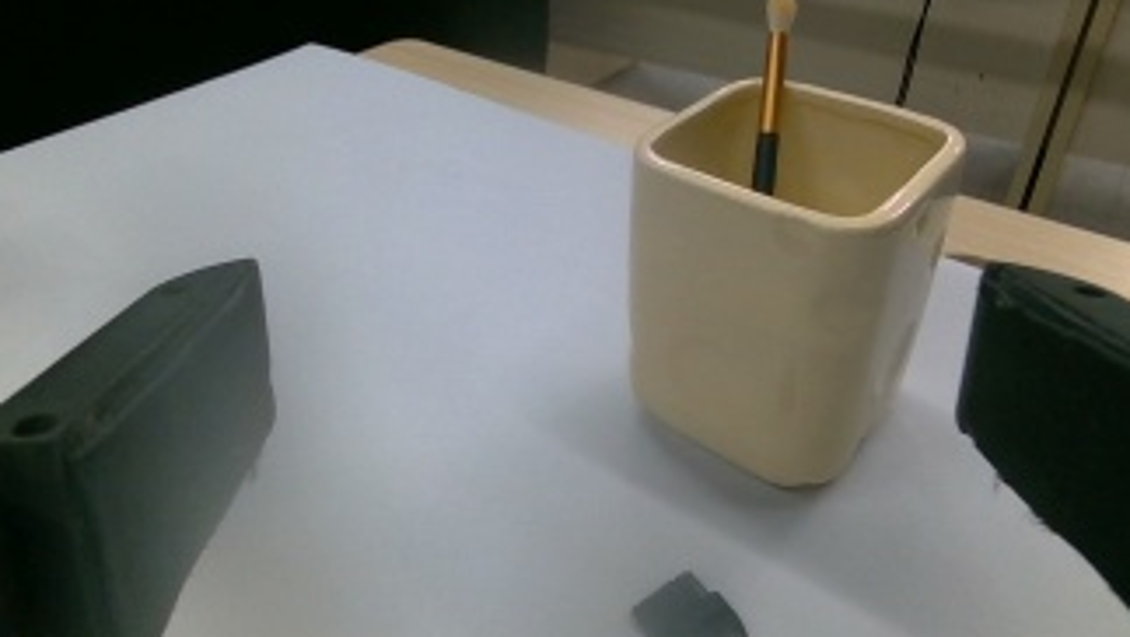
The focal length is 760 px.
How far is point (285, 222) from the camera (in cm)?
41.9
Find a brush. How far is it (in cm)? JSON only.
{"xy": [778, 5], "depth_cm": 26.2}
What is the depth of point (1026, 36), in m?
1.257
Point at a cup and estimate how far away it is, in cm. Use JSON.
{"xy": [778, 281], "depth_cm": 21.0}
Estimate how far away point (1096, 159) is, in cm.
129.3
